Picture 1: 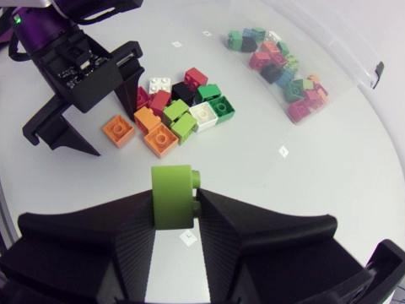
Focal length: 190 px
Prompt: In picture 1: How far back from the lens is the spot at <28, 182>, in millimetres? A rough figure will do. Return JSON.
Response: {"answer_mm": 255}

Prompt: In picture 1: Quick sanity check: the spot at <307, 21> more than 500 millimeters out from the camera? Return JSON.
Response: {"answer": false}

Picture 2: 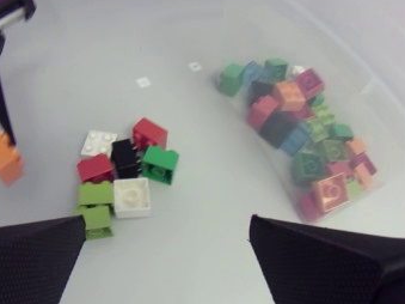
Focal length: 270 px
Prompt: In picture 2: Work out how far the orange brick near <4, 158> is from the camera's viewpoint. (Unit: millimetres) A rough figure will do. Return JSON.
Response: {"answer_mm": 152}

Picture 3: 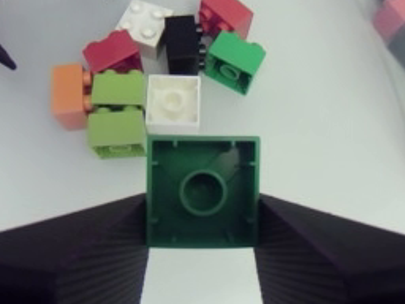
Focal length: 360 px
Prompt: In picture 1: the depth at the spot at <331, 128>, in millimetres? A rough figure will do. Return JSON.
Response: {"answer_mm": 412}

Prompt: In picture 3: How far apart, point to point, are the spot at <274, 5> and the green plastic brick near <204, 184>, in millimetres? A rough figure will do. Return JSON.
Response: {"answer_mm": 204}

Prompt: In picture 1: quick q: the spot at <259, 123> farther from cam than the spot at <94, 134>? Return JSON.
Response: {"answer": true}

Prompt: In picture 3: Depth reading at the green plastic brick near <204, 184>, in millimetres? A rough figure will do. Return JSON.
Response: {"answer_mm": 105}

